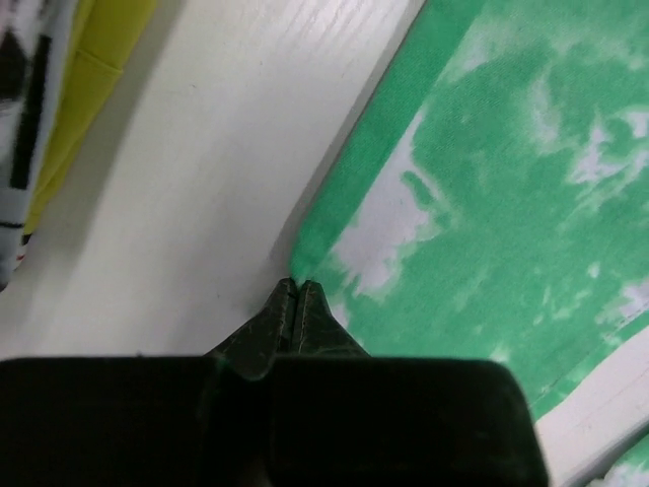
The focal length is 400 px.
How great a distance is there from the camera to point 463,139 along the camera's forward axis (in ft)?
0.43

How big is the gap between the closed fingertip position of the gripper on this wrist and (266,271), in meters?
0.02

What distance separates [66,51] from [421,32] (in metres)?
0.10

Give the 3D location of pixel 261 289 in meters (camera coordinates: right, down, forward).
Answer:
(-0.022, 0.016, 0.155)

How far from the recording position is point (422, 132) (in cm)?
13.1

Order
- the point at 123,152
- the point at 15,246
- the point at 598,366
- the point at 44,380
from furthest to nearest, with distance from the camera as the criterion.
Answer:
the point at 598,366 > the point at 123,152 > the point at 15,246 > the point at 44,380

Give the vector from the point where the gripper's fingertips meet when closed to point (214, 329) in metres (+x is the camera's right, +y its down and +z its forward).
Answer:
(-0.037, 0.017, 0.013)

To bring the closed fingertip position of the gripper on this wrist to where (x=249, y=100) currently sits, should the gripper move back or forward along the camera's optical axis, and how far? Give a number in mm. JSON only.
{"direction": "back", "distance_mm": 22}

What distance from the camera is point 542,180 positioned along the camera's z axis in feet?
0.46

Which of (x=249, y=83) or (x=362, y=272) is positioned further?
(x=362, y=272)

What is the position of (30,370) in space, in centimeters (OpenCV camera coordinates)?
(-2.5, 1.1, 3.4)

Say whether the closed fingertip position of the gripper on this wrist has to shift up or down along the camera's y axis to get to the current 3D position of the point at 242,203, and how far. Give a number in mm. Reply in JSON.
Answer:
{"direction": "up", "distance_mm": 32}

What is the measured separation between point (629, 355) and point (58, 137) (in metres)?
0.23

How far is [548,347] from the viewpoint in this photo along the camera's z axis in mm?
168

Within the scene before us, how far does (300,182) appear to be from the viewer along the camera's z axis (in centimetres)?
13.8

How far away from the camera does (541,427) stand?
0.620ft

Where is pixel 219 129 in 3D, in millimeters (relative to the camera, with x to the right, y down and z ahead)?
(-32, -39, 131)

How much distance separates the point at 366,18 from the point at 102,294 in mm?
137

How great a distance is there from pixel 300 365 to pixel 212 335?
0.454 feet

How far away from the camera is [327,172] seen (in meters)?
0.14

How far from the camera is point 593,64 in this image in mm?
123

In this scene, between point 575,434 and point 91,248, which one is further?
point 575,434

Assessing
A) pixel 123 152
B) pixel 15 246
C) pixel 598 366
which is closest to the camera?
pixel 15 246

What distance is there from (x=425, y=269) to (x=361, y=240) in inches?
1.09

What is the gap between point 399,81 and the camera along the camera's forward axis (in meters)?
0.12

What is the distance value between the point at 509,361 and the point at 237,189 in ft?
0.44

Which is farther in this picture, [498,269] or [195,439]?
[498,269]
